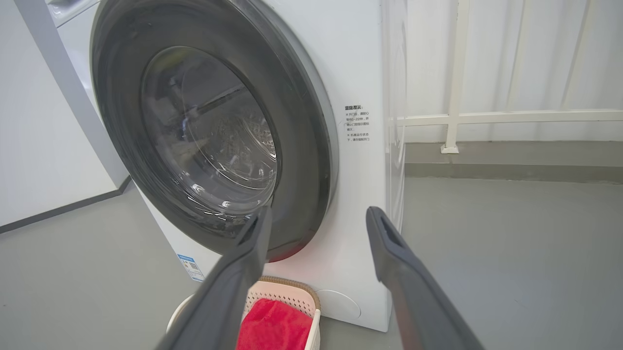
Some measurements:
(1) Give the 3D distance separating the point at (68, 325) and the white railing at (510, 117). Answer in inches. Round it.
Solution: 62 in
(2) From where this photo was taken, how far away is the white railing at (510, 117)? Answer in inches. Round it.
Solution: 34 in
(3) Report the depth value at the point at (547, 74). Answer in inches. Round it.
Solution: 31 in
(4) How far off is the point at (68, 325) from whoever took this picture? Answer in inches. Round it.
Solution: 24 in
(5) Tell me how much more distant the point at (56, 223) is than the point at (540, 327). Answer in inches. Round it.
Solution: 30 in
